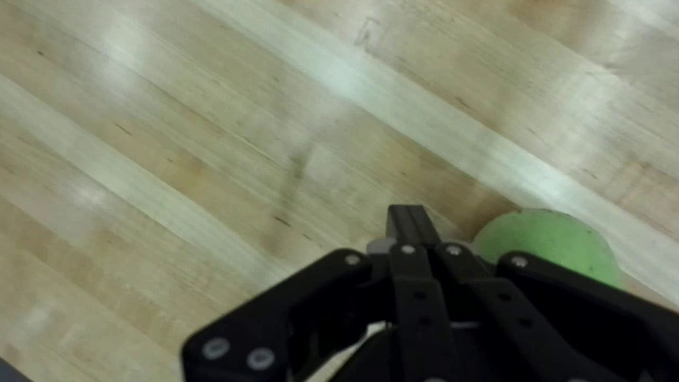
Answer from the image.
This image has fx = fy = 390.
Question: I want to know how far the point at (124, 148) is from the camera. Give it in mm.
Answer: Approximately 258 millimetres.

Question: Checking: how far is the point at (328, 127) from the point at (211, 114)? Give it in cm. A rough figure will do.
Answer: Approximately 7 centimetres.

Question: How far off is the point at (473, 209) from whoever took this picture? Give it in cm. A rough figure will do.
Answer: Approximately 22 centimetres.

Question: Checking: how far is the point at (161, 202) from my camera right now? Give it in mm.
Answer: Approximately 259 millimetres.

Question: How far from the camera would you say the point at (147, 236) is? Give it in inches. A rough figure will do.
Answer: Approximately 10 inches.

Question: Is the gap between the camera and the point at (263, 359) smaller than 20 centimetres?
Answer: Yes.

